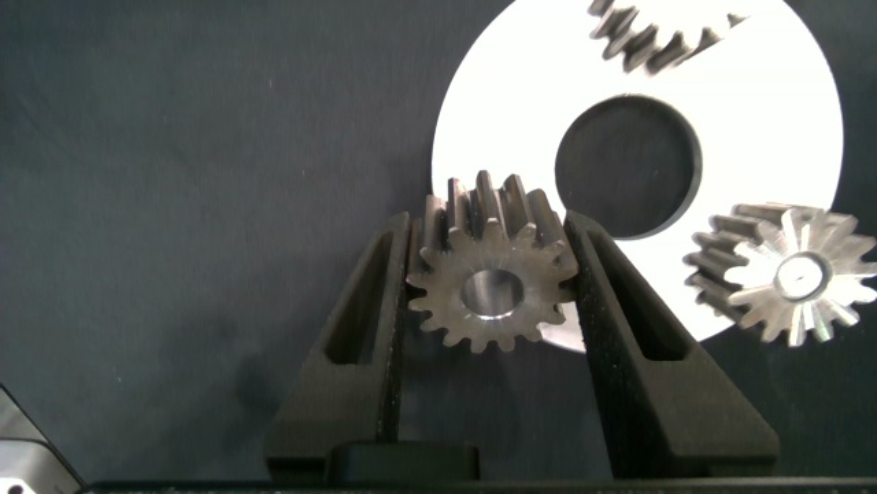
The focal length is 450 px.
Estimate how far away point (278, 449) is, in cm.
6.3
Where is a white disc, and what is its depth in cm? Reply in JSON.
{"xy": [750, 91], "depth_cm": 14.6}
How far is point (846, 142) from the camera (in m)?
0.15
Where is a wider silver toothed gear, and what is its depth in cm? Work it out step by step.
Location: (659, 32)
Edges: (592, 36), (724, 36)
Size in the image = 724 - 592 = 132 px
Real size ≈ 3.8 cm
Depth = focal length * real size / size in the image = 450 * 3.8 / 132 = 13.0 cm
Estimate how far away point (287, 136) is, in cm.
17.3
